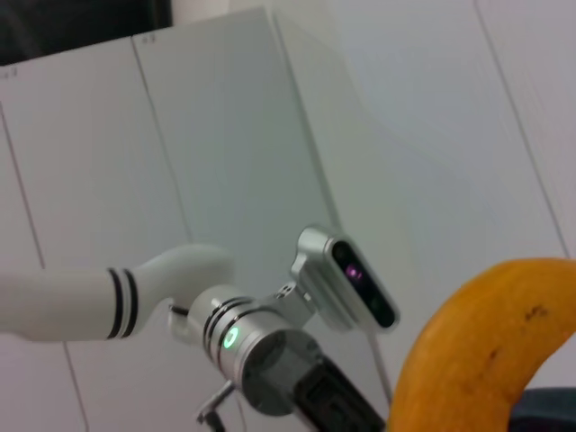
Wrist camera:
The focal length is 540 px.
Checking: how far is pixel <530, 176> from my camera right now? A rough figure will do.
Looking through the camera, pixel <530, 176> is about 0.60 m away.
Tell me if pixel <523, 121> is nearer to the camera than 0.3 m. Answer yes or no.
No.
